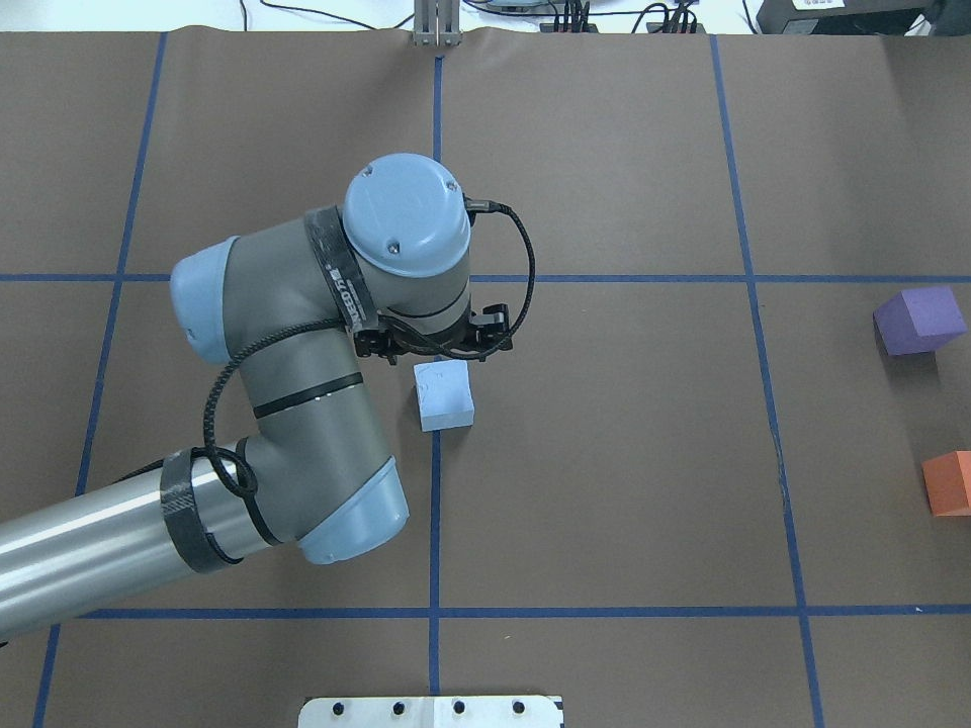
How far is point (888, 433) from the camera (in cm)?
83.1
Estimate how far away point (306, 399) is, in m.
0.440
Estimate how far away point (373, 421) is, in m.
0.467
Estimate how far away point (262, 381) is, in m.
0.445
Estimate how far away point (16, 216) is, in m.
0.927
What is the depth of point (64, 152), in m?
0.961
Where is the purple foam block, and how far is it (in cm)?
(924, 320), 82.1 cm
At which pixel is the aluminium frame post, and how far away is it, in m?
(436, 23), 0.991 m
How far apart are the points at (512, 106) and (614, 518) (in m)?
0.581
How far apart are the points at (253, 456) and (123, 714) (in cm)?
44.8
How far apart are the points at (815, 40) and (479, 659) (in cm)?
98.0
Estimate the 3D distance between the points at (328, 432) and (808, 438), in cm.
62.8
